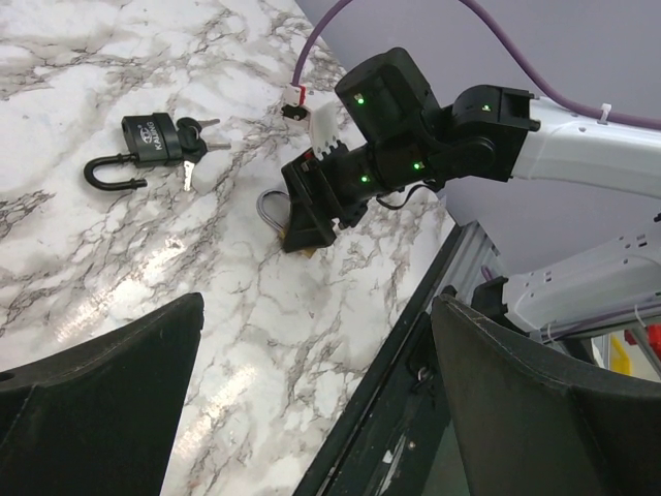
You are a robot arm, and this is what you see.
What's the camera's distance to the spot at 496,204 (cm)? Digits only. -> 80
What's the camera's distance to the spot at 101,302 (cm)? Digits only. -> 37
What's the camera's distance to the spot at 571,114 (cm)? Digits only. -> 35
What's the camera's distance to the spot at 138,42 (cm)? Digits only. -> 49
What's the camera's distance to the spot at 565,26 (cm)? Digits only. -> 59
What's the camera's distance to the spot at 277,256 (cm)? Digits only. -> 51
